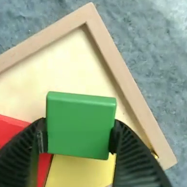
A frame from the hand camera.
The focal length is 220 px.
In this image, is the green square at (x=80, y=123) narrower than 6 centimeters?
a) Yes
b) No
a) Yes
